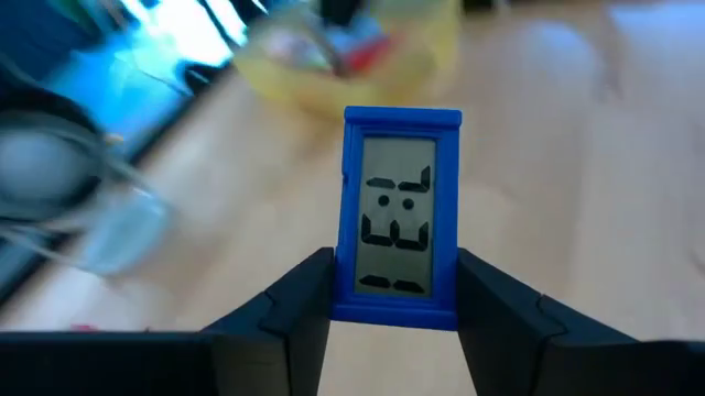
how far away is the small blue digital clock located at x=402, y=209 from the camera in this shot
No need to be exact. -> Estimated at 0.10 meters.
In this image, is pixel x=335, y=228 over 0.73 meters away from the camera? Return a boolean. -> False
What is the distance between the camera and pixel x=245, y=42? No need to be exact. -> Somewhere near 0.49 meters.
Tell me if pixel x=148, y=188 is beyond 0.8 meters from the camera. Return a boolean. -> False
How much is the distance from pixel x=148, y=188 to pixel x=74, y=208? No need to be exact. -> Around 0.14 meters.
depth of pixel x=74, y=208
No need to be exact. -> 0.28 meters.
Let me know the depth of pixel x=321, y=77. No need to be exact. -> It's about 0.36 meters away.
